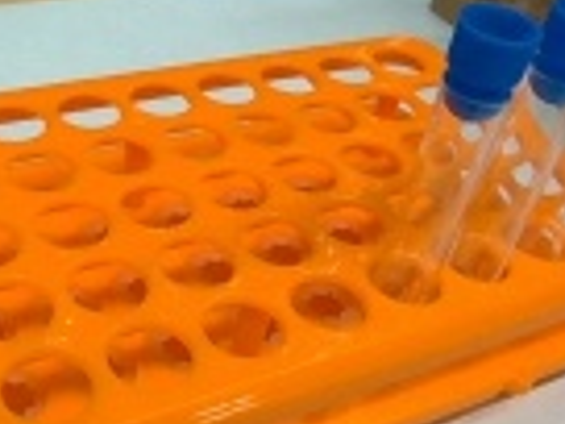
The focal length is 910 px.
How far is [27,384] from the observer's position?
18.0cm

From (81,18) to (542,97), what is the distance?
10.00 inches

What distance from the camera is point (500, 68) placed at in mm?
176

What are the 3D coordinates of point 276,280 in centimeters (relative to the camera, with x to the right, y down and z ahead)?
(-0.2, 1.6, 21.1)

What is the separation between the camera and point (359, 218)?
0.789 feet

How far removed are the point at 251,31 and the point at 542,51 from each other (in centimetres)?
23.8

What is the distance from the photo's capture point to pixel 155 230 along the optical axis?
21.7 centimetres

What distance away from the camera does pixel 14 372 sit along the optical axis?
0.584 feet

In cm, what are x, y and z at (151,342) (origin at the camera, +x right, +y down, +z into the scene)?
(-2.9, 2.8, 19.4)

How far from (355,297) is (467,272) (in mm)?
33

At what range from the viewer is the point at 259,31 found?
41.6 cm

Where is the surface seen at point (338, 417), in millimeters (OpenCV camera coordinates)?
(12, 48, 215)

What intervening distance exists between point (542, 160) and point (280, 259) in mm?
67

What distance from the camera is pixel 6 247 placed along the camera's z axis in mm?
208

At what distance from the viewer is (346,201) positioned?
24.1 centimetres

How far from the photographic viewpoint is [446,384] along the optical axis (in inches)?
9.14

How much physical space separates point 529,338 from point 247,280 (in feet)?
0.27
